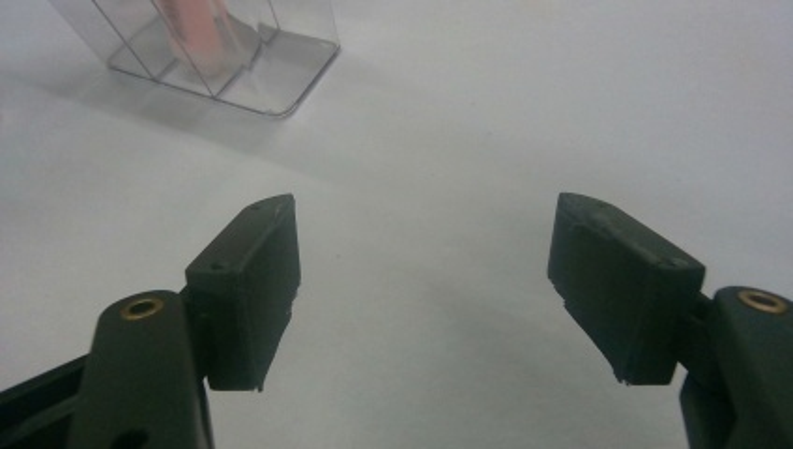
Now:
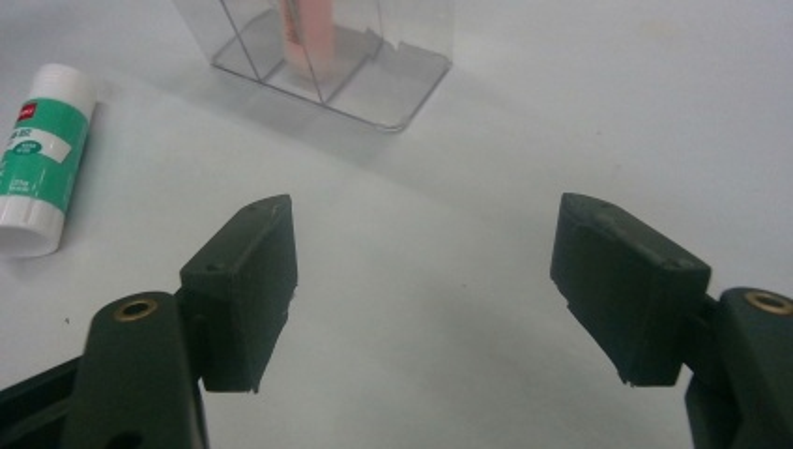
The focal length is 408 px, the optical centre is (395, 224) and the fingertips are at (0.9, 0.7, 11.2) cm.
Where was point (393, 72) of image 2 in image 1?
[279, 60]
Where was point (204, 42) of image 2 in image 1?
[95, 44]
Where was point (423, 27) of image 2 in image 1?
[310, 16]
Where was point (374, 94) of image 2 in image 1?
[256, 82]
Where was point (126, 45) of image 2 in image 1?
[20, 53]
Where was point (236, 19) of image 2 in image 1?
[116, 20]
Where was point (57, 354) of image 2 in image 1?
out of view
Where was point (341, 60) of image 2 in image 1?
[232, 55]
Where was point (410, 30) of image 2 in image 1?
[296, 20]
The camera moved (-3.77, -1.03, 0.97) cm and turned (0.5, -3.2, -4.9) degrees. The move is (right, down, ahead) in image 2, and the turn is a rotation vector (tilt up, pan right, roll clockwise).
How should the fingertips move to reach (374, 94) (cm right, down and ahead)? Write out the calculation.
Match in image 1: (256, 82)
Lens distortion: small
Without the rotation = (256, 82) rotated by (-0.5, 3.2, 4.9) degrees = (293, 78)
Parallax in x = 293 - 374 = -81 px
Pixels from centre = 293 - 395 = -102 px
Depth = (focal length · move right - pixels from centre · move ahead) / parallax = (408 · (-3.77) - (-102) · 0.97) / (-81) = (-1538.16 - (-98.94)) / (-81) = -1439.22 / (-81) = 17.8 cm
Right of the camera = (x - centre x) · depth / focal length = (374 - 395) · 17.8 / 408 = -0.9 cm
Down from the camera = (y - centre y) · depth / focal length = (94 - 224) · 17.8 / 408 = -5.7 cm
From the fingertips = (right, down, depth) - fingertips = (-0.9, -5.7, 17.8) - (0.9, 0.7, 11.2) = (-1.8, -6.4, 6.6) cm
Between the fingers? no
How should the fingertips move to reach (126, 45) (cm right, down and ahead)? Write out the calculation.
Match in image 1: (20, 53)
Lens distortion: small
Without the rotation = (20, 53) rotated by (-0.5, 3.2, 4.9) degrees = (76, 36)
Parallax in x = 76 - 126 = -50 px
Pixels from centre = 76 - 395 = -319 px
Depth = (focal length · move right - pixels from centre · move ahead) / parallax = (408 · (-3.77) - (-319) · 0.97) / (-50) = (-1538.16 - (-309.43)) / (-50) = -1228.73 / (-50) = 24.6 cm
Right of the camera ≈ -16.4 cm
Down from the camera ≈ -10.9 cm
From the fingertips = (right, down, depth) - fingertips = (-16.4, -10.9, 24.6) - (0.9, 0.7, 11.2) = (-17.3, -11.6, 13.4) cm
Between the fingers? no
